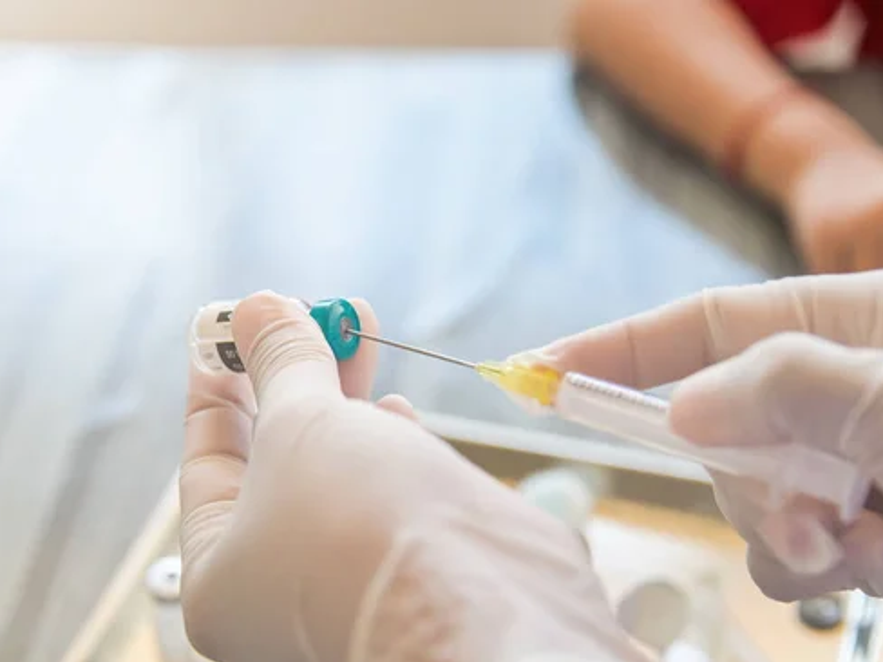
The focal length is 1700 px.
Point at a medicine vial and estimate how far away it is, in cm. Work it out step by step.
Pixel: (225, 348)
Edges: (189, 342), (360, 322)
Size in the image = sqrt((360 - 189)^2 + (342 - 322)^2) = 172 px
Actual size: about 3.5 cm
Distance = focal length * actual size / size in the image = 1700 * 3.5 / 172 = 34.6 cm
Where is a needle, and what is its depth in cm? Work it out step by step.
Pixel: (413, 349)
Edges: (344, 330), (476, 368)
Size in the image = sqrt((476 - 344)^2 + (368 - 330)^2) = 137 px
Actual size: about 2.7 cm
Distance = focal length * actual size / size in the image = 1700 * 2.7 / 137 = 33.5 cm
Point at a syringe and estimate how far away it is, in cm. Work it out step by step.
Pixel: (657, 431)
Edges: (353, 330), (864, 496)
Size in the image = sqrt((864 - 353)^2 + (496 - 330)^2) = 537 px
Actual size: about 9.6 cm
Distance = focal length * actual size / size in the image = 1700 * 9.6 / 537 = 30.4 cm
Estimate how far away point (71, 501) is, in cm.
47.0
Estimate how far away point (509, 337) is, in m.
0.510
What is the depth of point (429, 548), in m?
0.274
